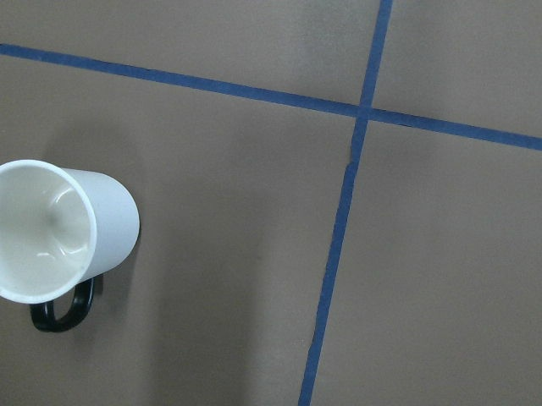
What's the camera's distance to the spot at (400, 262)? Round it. About 33 cm.
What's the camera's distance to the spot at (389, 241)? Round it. About 33 cm.
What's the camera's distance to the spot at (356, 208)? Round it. About 33 cm.
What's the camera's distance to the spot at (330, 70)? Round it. About 33 cm.
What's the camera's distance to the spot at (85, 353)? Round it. About 35 cm.
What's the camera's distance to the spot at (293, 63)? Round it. About 33 cm.
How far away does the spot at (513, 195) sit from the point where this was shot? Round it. It's about 32 cm away.
